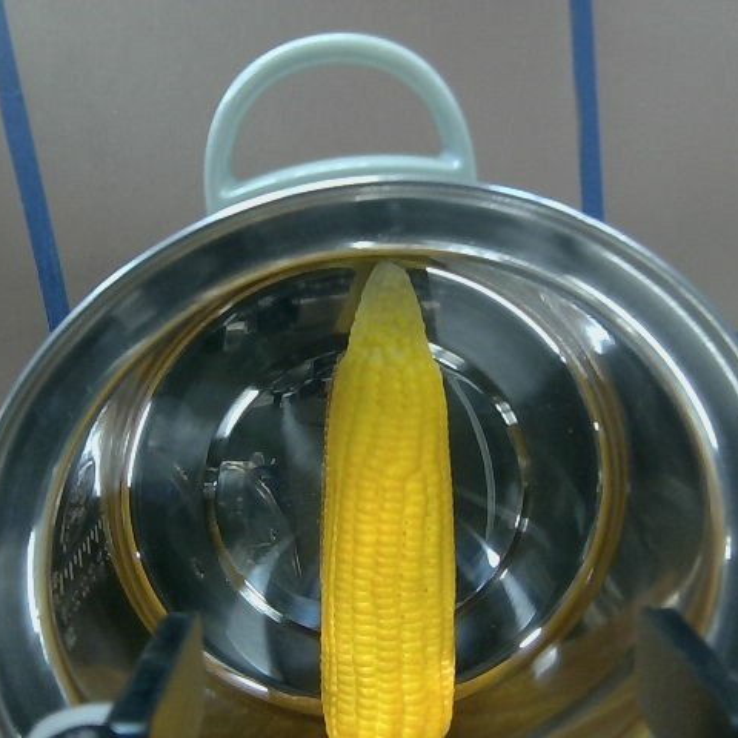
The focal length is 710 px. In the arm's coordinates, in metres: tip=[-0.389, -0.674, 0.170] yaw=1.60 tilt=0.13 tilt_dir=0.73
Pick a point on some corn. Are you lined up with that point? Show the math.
Corn: pixel (389, 560)
Going straight down, the gripper lands at: (377, 503)
Error right in the picture ≈ 0.003 m
Error up in the picture ≈ -0.020 m
Picture right, in the arm's axes = (cos(yaw), sin(yaw)) = (cos(1.60), sin(1.60)) = (-0.029, 1.000)
Picture up, in the arm's axes = (-sin(yaw), cos(yaw)) = (-1.000, -0.029)
Move = error right · picture right + error up · picture up = 0.003 · (-0.029, 1.000) + (-0.020) · (-1.000, -0.029) = (0.020, 0.004) m
New position = tip + move = (-0.389, -0.674) + (0.020, 0.004) = (-0.369, -0.670) m
Length of the move = √(0.020² + 0.004²) = 0.02040 m
Lined up (within 0.02 m)? 0.02040 ≥ 0.02, so no
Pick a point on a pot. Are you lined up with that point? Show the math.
Pot: pixel (146, 480)
Going straight down, the gripper lands at: (377, 503)
Error right in the picture ≈ -0.080 m
Error up in the picture ≈ -0.002 m
Picture right, in the arm's axes = (cos(yaw), sin(yaw)) = (cos(1.60), sin(1.60)) = (-0.029, 1.000)
Picture up, in the arm's axes = (-sin(yaw), cos(yaw)) = (-1.000, -0.029)
Move = error right · picture right + error up · picture up = -0.080 · (-0.029, 1.000) + (-0.002) · (-1.000, -0.029) = (0.004, -0.080) m
New position = tip + move = (-0.389, -0.674) + (0.004, -0.080) = (-0.385, -0.754) m
Length of the move = √(0.004² + (-0.080)²) = 0.080 m
Lined up (within 0.02 m)? 0.080 ≥ 0.02, so no
